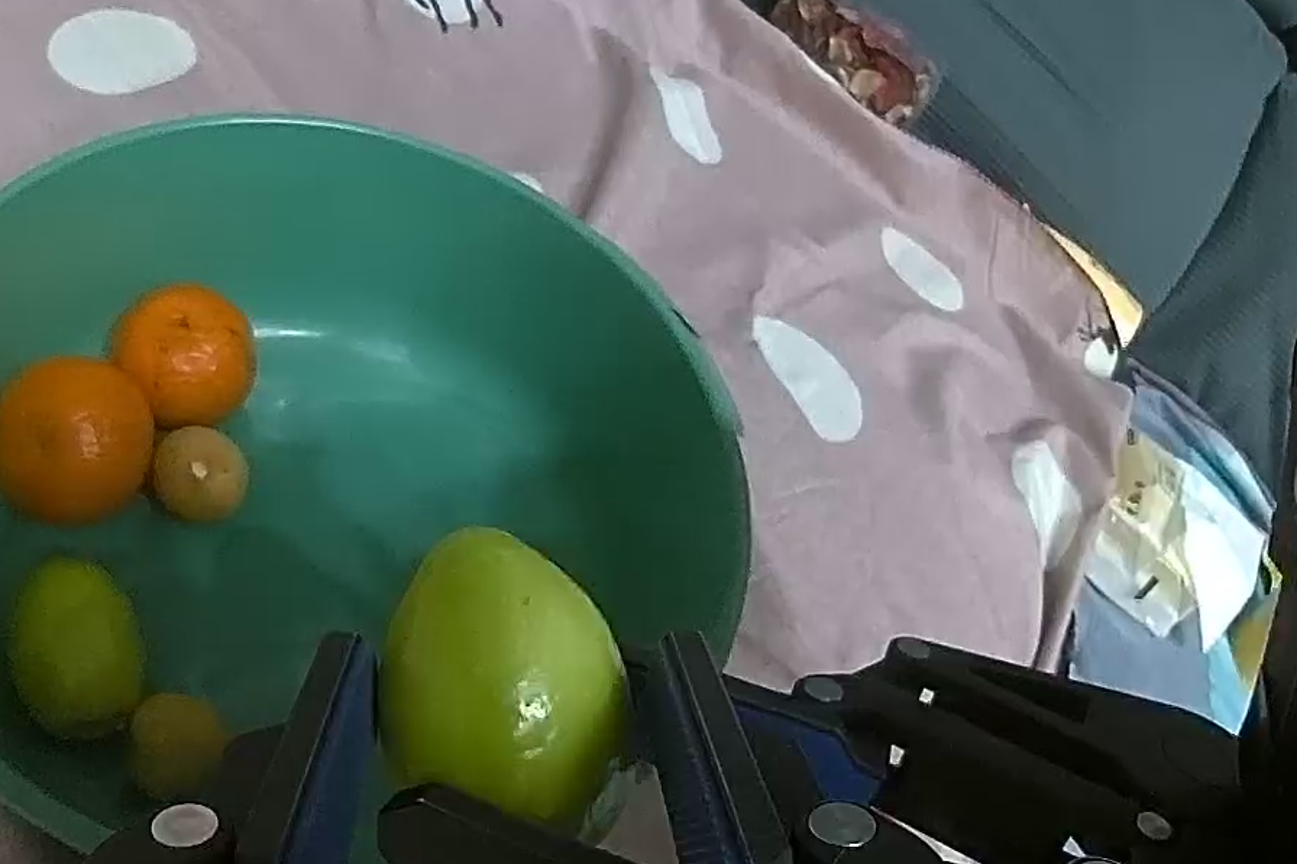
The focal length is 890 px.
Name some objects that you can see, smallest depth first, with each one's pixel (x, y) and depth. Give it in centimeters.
1. small brown longan: [178, 741], 18.4 cm
2. small brown longan: [199, 475], 22.6 cm

